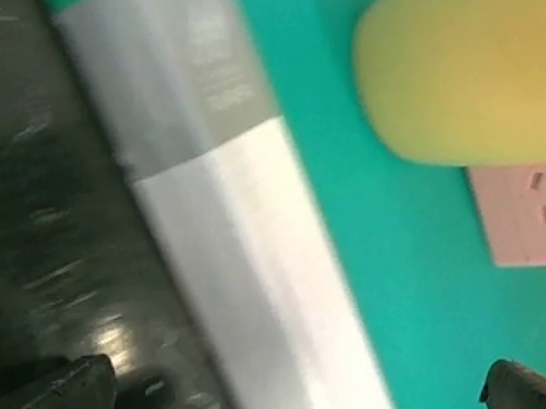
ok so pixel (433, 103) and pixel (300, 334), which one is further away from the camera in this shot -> pixel (433, 103)
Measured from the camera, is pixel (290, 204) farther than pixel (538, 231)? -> No.
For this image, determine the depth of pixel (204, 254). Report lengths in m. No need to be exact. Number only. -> 0.17
